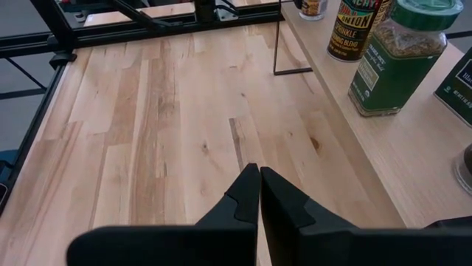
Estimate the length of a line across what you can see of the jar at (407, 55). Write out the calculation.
True size ≈ 5.7 cm
Edges: (374, 31), (429, 70)
Size in the image = √((429 − 374)² + (70 − 31)²) = 67 px
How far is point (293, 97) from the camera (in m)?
0.48
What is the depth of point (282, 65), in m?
0.55
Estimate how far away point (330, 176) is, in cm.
37.0
